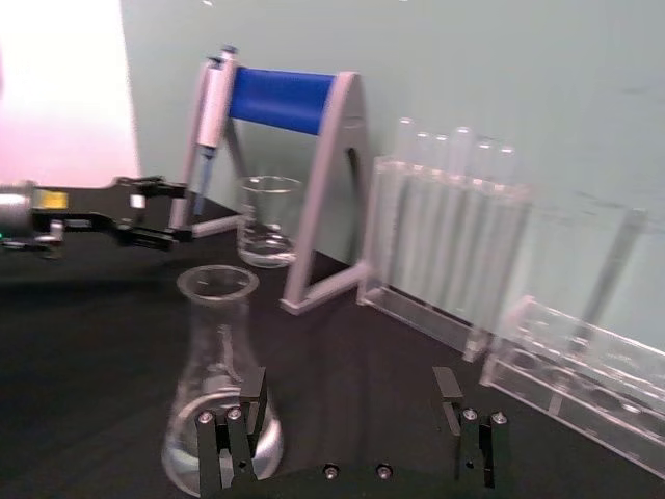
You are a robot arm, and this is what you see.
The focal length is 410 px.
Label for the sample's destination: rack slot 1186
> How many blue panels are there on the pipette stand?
One
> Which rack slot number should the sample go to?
The sample should go to rack slot 1186.
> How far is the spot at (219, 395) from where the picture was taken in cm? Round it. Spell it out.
Twenty-five centimetres.
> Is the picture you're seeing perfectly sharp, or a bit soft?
A bit soft and blurry
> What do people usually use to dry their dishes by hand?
A tea towel
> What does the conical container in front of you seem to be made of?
It seems to be made of clear glass.
